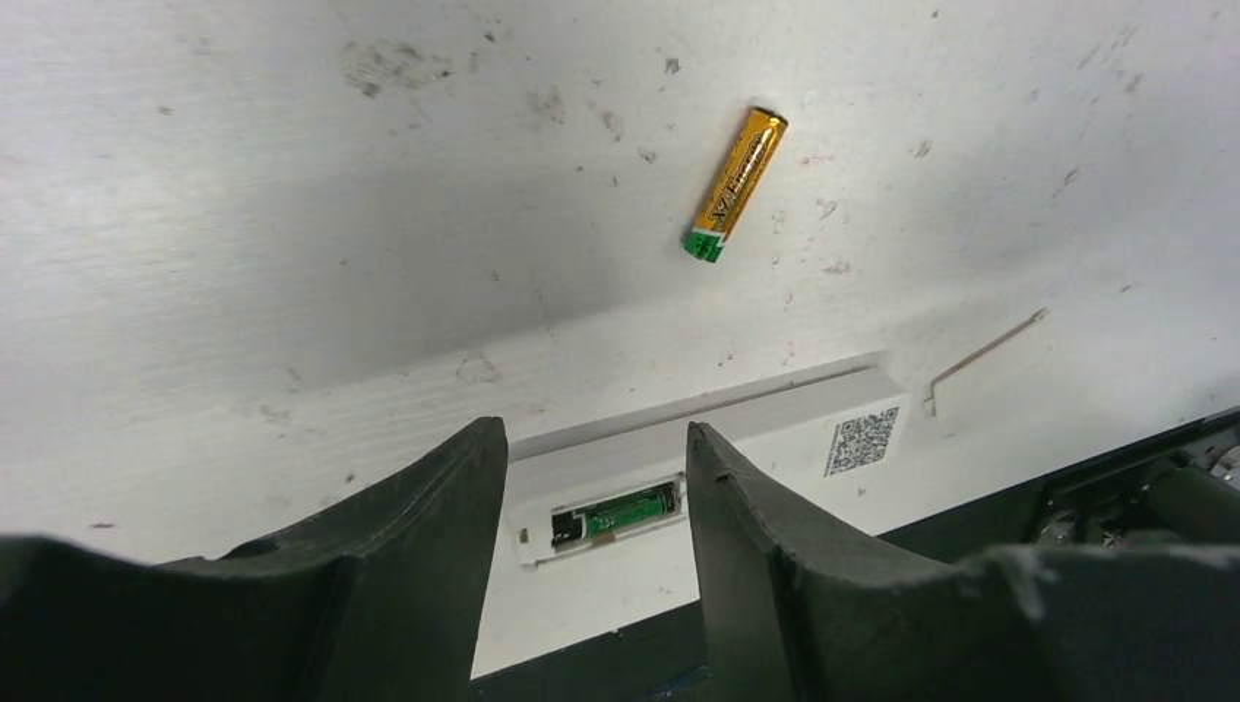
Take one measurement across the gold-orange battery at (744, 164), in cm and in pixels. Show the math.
True size: about 4.2 cm
Endpoints: (696, 257), (771, 113)
Apparent size = sqrt((771 - 696)^2 + (257 - 113)^2) = 162 px
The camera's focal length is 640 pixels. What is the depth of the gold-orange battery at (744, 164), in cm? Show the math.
Distance = focal length * true size / apparent size = 640 * 4.2 / 162 = 16.6 cm
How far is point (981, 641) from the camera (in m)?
0.035
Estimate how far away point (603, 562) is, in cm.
24.5
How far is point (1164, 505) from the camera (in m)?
0.371
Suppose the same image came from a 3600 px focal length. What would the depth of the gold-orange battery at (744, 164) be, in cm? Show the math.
Distance = focal length * true size / apparent size = 3600 * 4.2 / 162 = 93.3 cm
